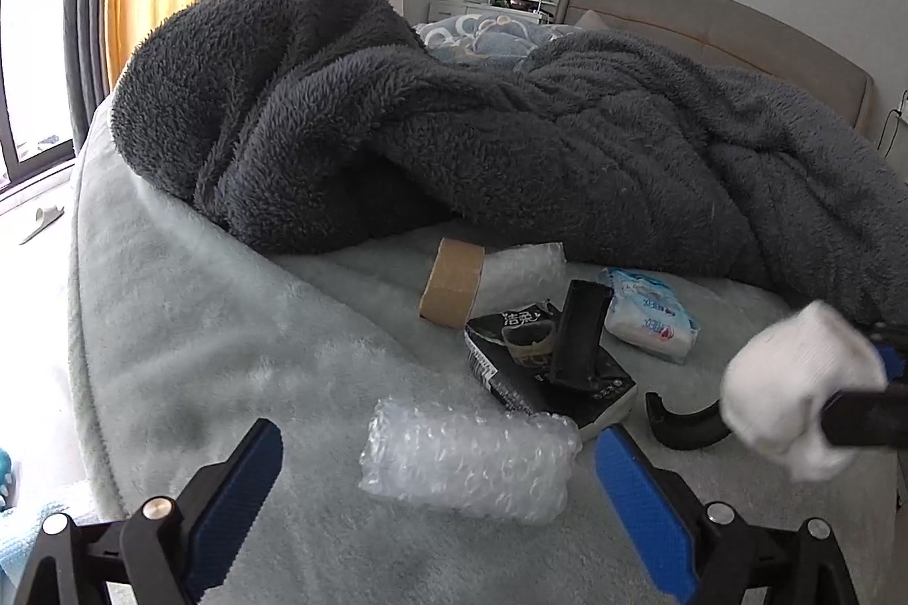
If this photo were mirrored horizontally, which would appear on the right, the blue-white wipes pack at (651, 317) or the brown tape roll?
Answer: The brown tape roll
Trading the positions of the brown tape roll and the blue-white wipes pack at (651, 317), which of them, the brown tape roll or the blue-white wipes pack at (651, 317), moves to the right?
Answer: The brown tape roll
